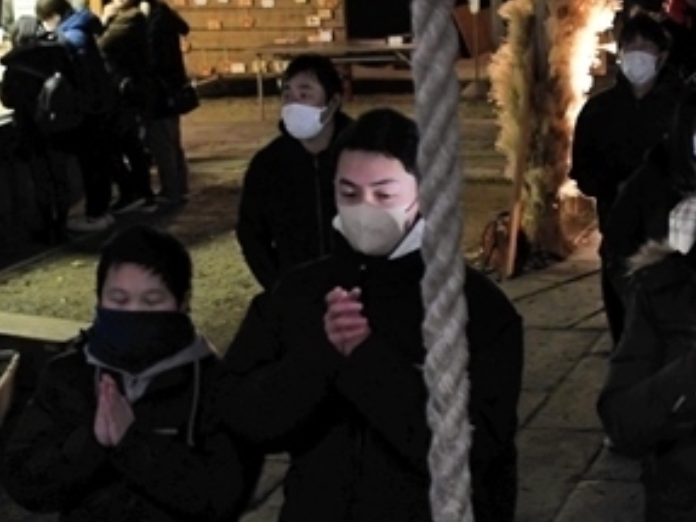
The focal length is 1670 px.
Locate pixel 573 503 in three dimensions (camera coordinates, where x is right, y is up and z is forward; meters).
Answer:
(0.93, -1.00, 6.84)

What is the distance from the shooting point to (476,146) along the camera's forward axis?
49.9 ft

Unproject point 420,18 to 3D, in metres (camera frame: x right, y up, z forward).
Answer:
(0.09, 0.30, 2.09)

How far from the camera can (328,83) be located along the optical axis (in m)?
6.43

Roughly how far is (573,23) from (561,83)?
387mm

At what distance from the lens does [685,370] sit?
3.23m

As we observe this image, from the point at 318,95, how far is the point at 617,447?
3.24 metres

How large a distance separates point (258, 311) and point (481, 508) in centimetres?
67

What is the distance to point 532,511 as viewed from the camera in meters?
6.80

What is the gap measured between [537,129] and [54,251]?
3758 millimetres

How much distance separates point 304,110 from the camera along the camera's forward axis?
251 inches

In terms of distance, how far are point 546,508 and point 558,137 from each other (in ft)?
13.5

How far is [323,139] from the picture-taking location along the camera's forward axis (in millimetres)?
6436

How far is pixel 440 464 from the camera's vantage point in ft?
7.28

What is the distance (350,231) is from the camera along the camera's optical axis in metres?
3.60

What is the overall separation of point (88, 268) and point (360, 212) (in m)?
8.20

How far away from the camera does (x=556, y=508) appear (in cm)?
681

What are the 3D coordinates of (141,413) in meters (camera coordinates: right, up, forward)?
(-0.47, -0.35, 3.88)
